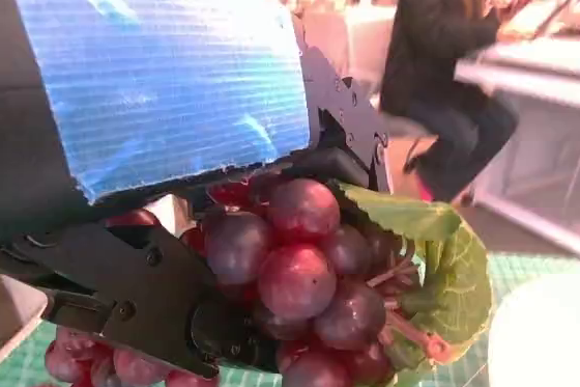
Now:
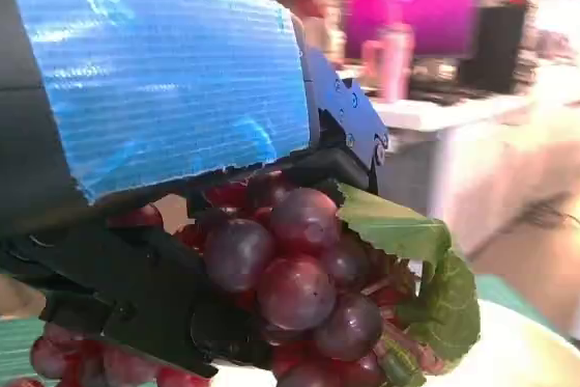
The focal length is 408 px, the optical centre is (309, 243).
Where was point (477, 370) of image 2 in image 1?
out of view
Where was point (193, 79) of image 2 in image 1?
moved
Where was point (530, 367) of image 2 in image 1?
out of view
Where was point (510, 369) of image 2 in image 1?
out of view
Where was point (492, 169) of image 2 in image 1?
out of view
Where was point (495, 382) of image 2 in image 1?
out of view
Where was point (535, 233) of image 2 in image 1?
out of view
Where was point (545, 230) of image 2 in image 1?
out of view
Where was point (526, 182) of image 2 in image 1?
out of view
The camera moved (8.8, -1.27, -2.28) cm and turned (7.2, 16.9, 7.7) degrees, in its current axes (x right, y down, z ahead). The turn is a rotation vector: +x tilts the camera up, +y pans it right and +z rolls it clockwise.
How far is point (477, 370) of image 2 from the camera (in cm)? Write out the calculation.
Match in image 1: out of view, so can't triangulate
Depth ≈ 30.3 cm
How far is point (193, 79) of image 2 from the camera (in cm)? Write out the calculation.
Match in image 1: it moved, so can't triangulate
Depth ≈ 6.3 cm
